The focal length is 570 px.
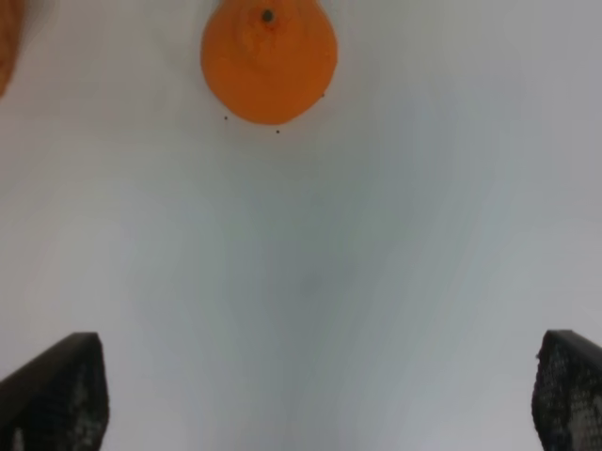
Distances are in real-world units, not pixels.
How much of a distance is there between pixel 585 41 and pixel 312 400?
0.297m

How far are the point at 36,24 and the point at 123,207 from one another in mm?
134

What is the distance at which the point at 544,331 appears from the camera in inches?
14.53

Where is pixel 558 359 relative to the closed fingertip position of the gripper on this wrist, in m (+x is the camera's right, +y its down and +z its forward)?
(0.047, -0.004, -0.009)

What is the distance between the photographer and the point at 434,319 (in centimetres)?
36.8

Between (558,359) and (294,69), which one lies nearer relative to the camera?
(558,359)

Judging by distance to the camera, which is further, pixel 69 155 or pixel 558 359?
pixel 69 155

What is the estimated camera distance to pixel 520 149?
0.377m

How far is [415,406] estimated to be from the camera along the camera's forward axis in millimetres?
364

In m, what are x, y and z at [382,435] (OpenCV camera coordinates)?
(0.050, 0.132, 0.362)

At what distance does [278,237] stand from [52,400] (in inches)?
10.93

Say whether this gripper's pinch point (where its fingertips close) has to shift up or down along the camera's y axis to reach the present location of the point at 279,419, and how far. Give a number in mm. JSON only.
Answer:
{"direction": "down", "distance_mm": 92}

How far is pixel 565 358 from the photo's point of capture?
0.356ft

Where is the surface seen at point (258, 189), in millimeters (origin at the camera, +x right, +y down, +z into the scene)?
(-29, -24, 371)

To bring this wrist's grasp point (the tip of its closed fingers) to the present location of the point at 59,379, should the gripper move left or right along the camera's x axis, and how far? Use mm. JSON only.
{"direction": "left", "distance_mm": 43}

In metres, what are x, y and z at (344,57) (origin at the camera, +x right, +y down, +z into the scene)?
(0.027, -0.111, 0.379)

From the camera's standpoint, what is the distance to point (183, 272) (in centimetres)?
36.7

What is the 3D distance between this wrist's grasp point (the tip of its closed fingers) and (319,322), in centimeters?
24.8

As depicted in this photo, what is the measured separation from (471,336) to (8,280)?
11.61 inches

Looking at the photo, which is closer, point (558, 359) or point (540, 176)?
point (558, 359)

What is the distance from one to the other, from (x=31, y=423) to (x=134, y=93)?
1.040ft

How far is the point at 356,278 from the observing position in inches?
14.52

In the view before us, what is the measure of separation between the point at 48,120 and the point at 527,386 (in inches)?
13.77

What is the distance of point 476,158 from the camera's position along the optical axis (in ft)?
1.233

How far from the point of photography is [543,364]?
120 mm
